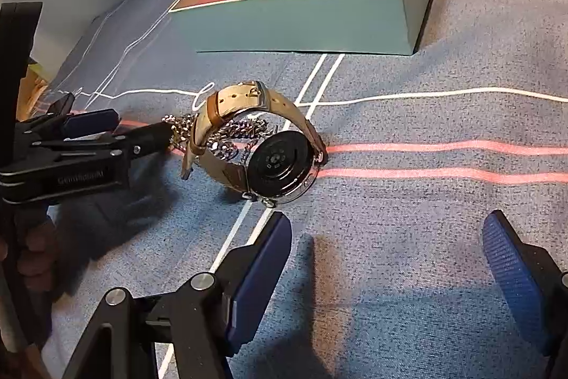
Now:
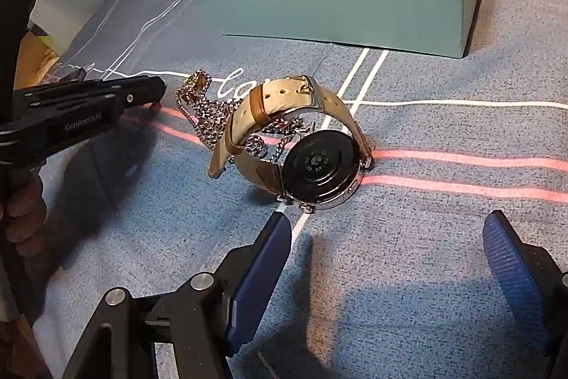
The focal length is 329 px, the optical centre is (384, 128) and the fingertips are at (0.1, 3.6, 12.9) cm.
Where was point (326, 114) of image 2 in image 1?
[276, 114]
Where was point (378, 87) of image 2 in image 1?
[333, 88]
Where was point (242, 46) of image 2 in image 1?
[214, 61]
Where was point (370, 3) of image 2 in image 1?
[325, 11]
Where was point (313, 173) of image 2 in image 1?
[272, 170]
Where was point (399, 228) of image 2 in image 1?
[350, 215]
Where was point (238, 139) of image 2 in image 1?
[200, 140]
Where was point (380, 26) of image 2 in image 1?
[336, 32]
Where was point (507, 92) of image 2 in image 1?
[450, 82]
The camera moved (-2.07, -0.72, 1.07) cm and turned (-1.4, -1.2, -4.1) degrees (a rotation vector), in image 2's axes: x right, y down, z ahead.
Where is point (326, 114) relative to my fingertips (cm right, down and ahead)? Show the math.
In image 1: (276, 114)
Lens distortion: too large to triangulate
Estimated depth ≈ 11.9 cm
Right of the camera = (x - centre x) * depth / focal length = (326 - 384) * 11.9 / 329 = -2.1 cm
Down from the camera = (y - centre y) * depth / focal length = (114 - 128) * 11.9 / 329 = -0.5 cm
Offset = (right, down, depth) - fingertips = (-2.1, -0.5, 11.9) - (0.1, 3.6, 12.9) = (-2.2, -4.1, -1.0) cm
Would closing now pinch that exact spot? no
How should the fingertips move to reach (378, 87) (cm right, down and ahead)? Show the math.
In image 1: (333, 88)
Lens distortion: small
Corrected for the turn = (333, 88) rotated by (1.4, 1.2, 4.1) degrees = (343, 77)
Disparity in x = 343 - 378 = -35 px
Pixels from centre = 343 - 384 = -41 px
Depth = (focal length * move right - pixels from centre * move ahead) / disparity = (329 * (-2.07) - (-41) * 1.07) / (-35) = (-681.03 - (-43.87)) / (-35) = -637.16 / (-35) = 18.2 cm
Right of the camera = (x - centre x) * depth / focal length = (378 - 384) * 18.2 / 329 = -0.3 cm
Down from the camera = (y - centre y) * depth / focal length = (87 - 128) * 18.2 / 329 = -2.3 cm
Offset = (right, down, depth) - fingertips = (-0.3, -2.3, 18.2) - (0.1, 3.6, 12.9) = (-0.4, -5.9, 5.3) cm
Would closing now pinch that exact spot? no
